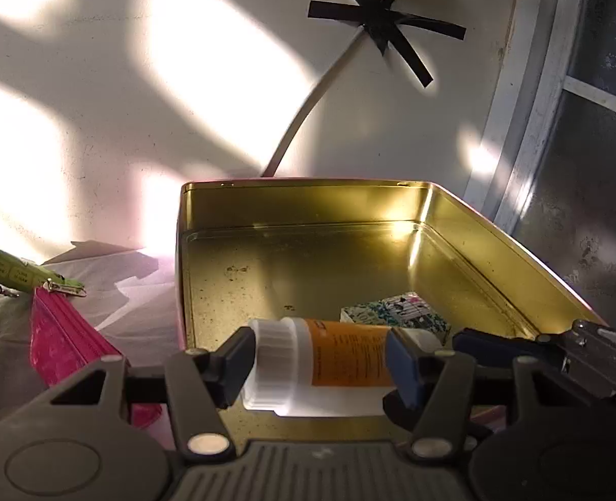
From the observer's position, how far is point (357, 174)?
0.477 m

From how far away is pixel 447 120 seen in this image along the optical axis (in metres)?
0.499

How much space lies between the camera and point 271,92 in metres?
0.364

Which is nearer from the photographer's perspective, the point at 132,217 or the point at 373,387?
the point at 373,387

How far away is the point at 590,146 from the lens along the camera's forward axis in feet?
1.424

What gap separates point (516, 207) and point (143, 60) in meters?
0.579

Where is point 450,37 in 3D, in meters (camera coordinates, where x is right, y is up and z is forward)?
(0.187, 0.282, 0.421)

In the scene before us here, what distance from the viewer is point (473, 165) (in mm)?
578

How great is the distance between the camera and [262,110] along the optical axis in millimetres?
371

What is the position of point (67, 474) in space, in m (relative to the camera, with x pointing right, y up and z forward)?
(-0.041, -0.038, 0.047)

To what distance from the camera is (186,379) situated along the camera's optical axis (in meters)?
0.084

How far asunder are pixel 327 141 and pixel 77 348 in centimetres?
34.5

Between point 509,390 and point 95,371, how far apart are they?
0.344 ft

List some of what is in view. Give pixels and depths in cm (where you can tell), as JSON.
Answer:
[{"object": "small patterned box", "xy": [396, 314], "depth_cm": 29.7}, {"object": "taped cable", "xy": [380, 27]}, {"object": "orange label", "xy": [329, 365], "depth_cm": 13.4}, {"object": "open gold-lined pink tin", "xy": [309, 235], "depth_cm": 43.7}, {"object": "pink zip pouch", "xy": [70, 342], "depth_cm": 17.5}]

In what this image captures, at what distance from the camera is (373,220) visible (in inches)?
18.49

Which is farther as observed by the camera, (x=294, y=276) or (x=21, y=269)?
(x=294, y=276)

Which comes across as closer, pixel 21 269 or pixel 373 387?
pixel 373 387

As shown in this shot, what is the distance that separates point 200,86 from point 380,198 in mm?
247
